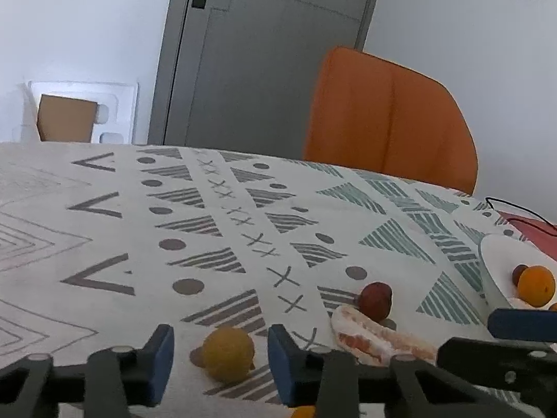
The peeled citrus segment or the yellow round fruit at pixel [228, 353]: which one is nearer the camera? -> yellow round fruit
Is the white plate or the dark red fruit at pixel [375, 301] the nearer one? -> dark red fruit
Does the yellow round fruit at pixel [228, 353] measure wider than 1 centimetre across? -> Yes
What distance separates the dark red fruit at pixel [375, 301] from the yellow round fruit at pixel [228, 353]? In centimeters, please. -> 11.4
